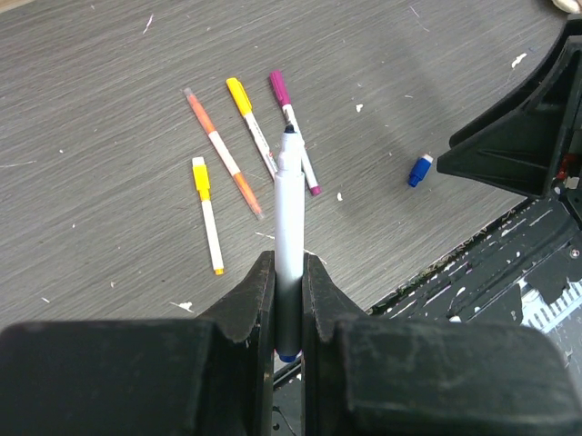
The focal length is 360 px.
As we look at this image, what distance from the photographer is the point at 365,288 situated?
0.371 m

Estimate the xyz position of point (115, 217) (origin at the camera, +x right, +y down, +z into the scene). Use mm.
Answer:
(-166, -2, 334)

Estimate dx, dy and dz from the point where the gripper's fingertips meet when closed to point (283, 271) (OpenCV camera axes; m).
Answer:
(0.000, -0.001, -0.037)

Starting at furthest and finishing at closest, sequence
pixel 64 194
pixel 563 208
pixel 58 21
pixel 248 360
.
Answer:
pixel 563 208
pixel 58 21
pixel 64 194
pixel 248 360

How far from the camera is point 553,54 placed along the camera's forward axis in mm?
246

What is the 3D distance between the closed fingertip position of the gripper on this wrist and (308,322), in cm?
6.6

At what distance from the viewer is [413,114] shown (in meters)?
0.411

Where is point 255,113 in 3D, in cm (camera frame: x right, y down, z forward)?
(-3.7, -11.1, 37.5)

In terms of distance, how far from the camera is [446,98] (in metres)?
0.423

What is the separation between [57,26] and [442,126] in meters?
0.423

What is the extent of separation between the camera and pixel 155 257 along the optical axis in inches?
13.23

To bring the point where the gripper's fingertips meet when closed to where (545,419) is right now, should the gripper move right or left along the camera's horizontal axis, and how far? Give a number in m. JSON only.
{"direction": "right", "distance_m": 0.023}

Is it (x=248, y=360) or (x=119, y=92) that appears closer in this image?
(x=248, y=360)

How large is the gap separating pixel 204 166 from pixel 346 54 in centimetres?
21.1

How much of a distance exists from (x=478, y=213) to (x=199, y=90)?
339 mm

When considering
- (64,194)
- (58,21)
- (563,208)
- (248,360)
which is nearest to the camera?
(248,360)

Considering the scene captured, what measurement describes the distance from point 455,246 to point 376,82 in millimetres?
208

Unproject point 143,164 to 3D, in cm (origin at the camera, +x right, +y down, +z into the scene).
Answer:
(-14.5, -5.3, 34.6)

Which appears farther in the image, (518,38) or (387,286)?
(518,38)

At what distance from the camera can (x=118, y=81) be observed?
353 mm

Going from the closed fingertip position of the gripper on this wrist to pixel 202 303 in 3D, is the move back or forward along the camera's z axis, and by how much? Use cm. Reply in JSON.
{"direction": "forward", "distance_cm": 18.9}

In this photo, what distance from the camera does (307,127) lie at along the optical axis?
0.384 m

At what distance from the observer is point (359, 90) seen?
1.320ft

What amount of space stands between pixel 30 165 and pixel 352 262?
1.061 feet

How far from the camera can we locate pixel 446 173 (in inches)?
11.44

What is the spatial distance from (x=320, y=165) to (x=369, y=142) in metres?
0.065

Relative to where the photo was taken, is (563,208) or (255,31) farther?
(563,208)
